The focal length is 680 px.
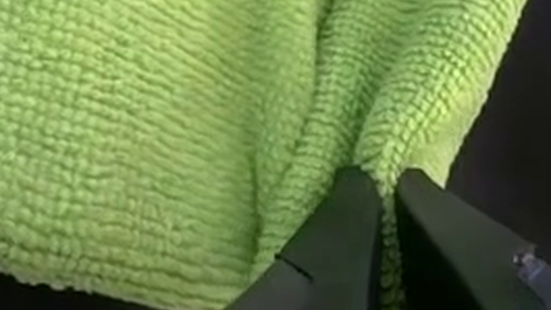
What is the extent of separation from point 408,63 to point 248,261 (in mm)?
42

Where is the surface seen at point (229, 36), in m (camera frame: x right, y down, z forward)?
(-0.007, -0.019, 0.109)

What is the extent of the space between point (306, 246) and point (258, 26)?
48 millimetres

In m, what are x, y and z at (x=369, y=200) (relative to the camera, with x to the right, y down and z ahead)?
(0.013, 0.006, 0.091)

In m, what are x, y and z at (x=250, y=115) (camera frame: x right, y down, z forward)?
(-0.004, -0.007, 0.112)

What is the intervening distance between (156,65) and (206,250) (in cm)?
2.8

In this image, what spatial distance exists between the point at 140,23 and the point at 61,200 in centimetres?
2.7

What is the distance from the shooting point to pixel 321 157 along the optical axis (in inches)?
4.36

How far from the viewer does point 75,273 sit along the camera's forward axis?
89 mm

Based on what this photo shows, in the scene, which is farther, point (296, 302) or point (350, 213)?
point (350, 213)

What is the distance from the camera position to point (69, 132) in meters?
0.089

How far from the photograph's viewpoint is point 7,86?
8.5cm

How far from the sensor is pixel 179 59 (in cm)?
10.2

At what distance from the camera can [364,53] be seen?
0.118 metres

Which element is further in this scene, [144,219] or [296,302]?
[144,219]

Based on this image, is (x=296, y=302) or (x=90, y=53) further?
(x=90, y=53)

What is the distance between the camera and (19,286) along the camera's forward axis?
8.8 centimetres

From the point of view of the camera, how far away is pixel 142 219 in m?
0.096

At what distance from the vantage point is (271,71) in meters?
0.114

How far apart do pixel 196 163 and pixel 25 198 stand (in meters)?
0.026

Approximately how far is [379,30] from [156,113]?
0.145 feet
